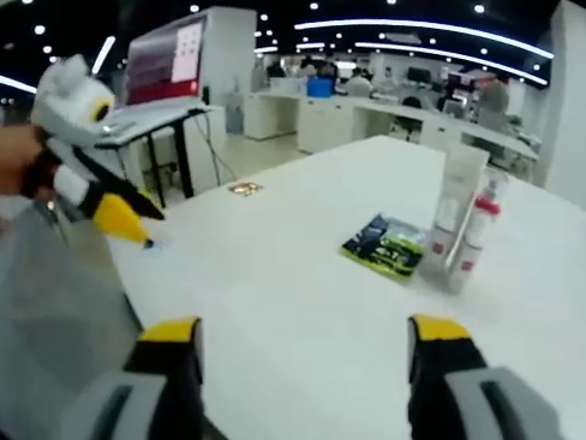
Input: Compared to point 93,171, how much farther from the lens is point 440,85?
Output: 4.001m
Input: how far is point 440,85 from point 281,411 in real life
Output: 5.978m
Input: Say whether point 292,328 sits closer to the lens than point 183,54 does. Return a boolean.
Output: True
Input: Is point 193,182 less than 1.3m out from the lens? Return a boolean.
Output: False
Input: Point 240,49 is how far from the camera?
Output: 3.880m
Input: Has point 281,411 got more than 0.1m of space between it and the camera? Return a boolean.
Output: True
